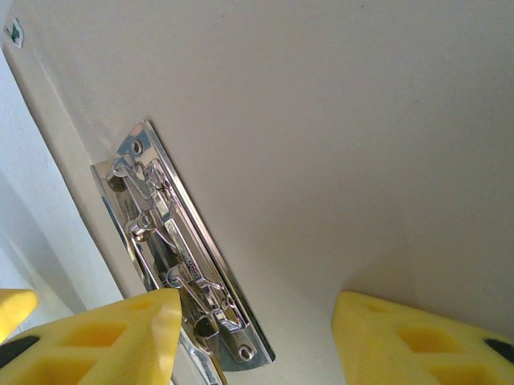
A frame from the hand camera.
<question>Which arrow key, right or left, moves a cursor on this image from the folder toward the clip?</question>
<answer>left</answer>
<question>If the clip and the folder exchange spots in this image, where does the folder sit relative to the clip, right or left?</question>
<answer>left</answer>
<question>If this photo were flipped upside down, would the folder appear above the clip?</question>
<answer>no</answer>
